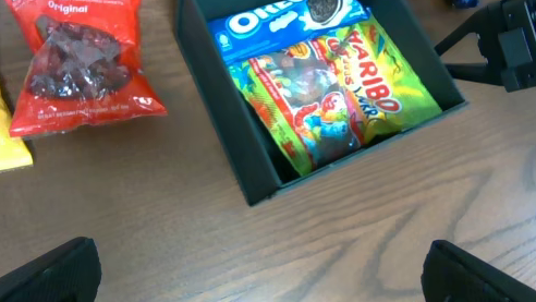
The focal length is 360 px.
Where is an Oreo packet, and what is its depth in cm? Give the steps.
Location: (259, 32)
Edges: (284, 2), (296, 42)
Span in pixels = √((296 − 284)² + (42 − 2)²) = 42 px
True span ≈ 4.1 cm
Distance from the camera = focal length × true span ÷ span in pixels = 360 × 4.1 ÷ 42 = 35.1 cm
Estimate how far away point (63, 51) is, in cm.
27.4
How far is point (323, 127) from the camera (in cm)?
32.2
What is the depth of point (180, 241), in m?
0.289
